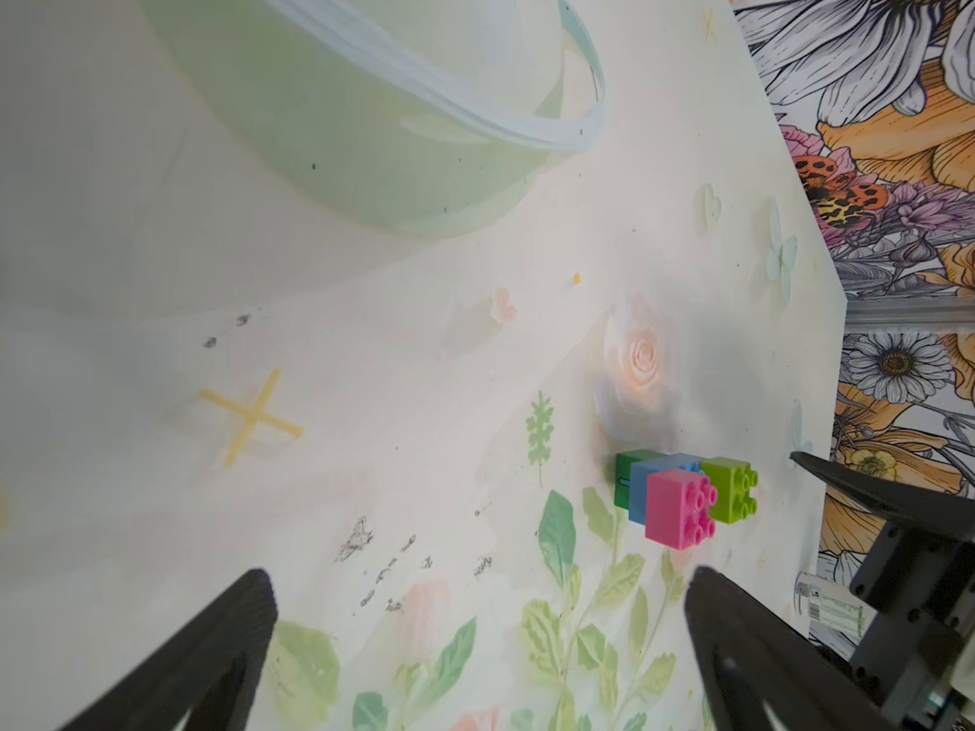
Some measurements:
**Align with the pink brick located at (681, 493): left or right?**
Right.

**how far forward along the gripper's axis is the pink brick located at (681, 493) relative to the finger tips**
10.8 cm.

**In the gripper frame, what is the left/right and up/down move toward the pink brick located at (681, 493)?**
Right by 10.5 cm, down by 7.6 cm.

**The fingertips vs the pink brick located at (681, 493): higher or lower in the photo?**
Lower.

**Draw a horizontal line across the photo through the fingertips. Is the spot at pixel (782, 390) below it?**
No.

